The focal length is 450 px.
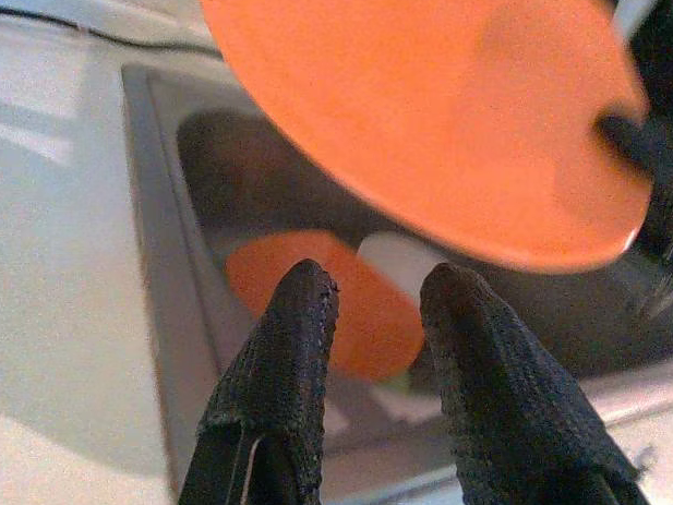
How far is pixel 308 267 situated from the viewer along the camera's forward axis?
0.10 m

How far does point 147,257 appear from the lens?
8.64 inches

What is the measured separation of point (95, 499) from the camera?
128mm

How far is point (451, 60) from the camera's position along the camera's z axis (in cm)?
20.6

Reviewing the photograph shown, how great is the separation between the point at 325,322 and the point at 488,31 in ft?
0.70

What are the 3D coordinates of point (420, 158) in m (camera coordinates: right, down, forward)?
(0.032, -0.035, 0.165)

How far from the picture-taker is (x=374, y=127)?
0.539ft

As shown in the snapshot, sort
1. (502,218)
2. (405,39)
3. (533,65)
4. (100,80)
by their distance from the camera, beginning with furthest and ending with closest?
(100,80) → (533,65) → (405,39) → (502,218)

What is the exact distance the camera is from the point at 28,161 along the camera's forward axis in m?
0.25

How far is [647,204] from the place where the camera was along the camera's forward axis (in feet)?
0.67

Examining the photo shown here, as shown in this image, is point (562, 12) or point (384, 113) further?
point (562, 12)

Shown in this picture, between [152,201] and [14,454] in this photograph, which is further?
[152,201]

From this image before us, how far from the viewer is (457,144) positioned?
18.0cm

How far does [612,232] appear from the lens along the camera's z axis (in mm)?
187

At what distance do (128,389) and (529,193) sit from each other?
0.576ft

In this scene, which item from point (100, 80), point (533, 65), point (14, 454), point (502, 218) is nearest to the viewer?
point (14, 454)

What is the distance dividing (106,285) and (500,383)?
186 mm

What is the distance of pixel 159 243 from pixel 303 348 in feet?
0.61

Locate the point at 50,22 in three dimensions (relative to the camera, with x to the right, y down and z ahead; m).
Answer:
(-0.261, -0.211, 0.402)

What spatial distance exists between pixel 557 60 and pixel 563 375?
0.23 m

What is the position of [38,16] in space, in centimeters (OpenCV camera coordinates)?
(-26.9, -21.3, 39.7)

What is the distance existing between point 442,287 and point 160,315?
0.469ft

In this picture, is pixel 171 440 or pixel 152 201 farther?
pixel 152 201
